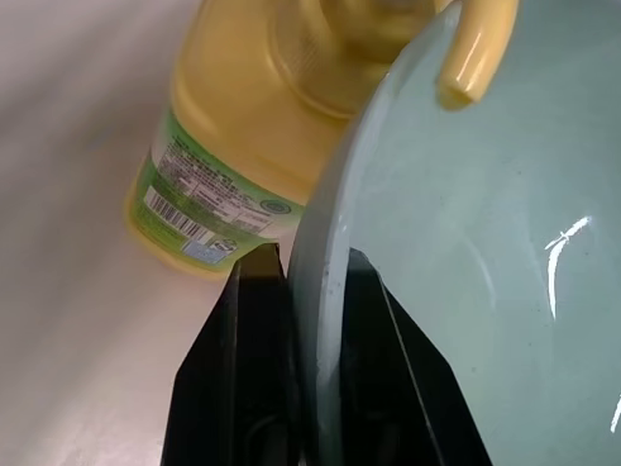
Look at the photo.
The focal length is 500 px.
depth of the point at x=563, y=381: 0.156 m
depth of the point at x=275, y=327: 0.066 m
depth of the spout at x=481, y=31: 0.067 m
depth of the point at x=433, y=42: 0.077 m
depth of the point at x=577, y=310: 0.158 m
